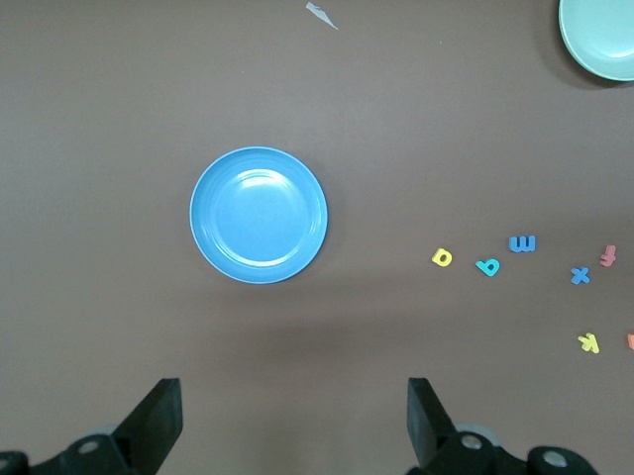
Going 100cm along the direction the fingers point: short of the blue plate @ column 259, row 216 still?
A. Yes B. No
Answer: B. No
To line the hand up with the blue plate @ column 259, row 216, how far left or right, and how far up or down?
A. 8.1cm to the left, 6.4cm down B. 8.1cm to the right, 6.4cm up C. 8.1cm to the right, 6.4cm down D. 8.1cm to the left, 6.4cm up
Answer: D. 8.1cm to the left, 6.4cm up
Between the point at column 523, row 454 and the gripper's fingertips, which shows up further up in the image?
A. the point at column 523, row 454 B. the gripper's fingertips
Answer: B. the gripper's fingertips
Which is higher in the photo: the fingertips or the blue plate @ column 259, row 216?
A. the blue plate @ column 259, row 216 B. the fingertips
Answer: A. the blue plate @ column 259, row 216
